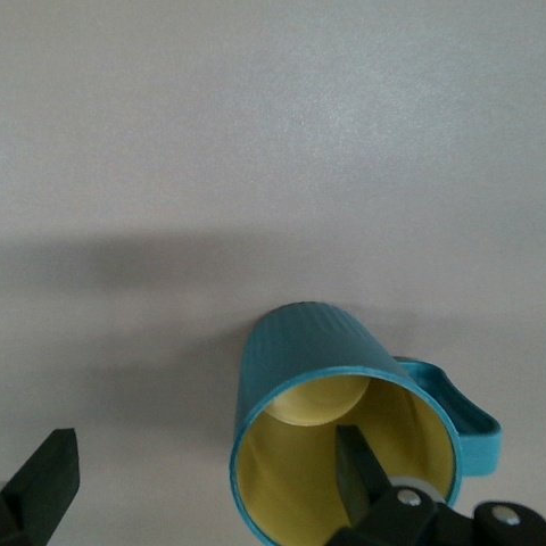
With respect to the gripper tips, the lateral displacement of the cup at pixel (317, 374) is 0.038 meters right.
